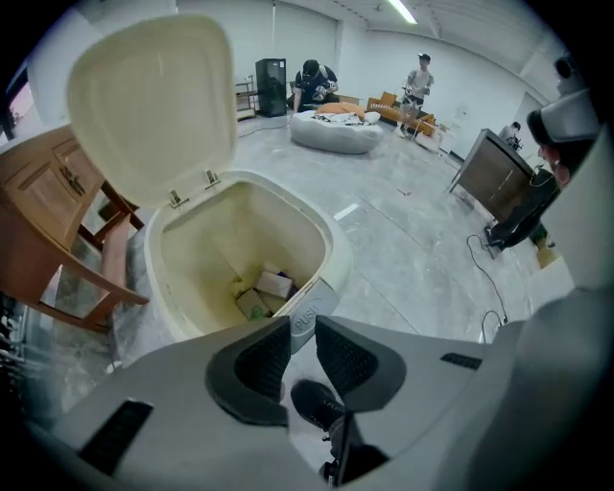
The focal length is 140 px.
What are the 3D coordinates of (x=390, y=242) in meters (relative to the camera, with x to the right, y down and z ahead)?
(0.432, -0.021, 0.658)

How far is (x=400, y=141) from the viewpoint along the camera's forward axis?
181.1 centimetres

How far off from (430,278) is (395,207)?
0.476 m

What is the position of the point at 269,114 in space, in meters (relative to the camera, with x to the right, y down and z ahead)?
(-0.633, -2.381, 2.036)

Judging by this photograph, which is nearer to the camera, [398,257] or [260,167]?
[398,257]

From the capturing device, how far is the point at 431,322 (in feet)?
1.461

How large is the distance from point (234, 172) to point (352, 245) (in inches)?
21.87

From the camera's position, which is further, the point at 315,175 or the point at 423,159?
the point at 423,159

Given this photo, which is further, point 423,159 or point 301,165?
point 423,159

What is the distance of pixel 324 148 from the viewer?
1.162 m

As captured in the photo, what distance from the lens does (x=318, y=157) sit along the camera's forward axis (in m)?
1.102

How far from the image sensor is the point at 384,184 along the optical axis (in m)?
0.946

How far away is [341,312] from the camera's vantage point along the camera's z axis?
18.81 inches

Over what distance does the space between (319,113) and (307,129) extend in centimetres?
42.6

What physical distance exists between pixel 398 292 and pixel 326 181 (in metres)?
0.763

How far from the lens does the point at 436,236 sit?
70.6 cm

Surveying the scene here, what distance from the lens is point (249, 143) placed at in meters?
1.272
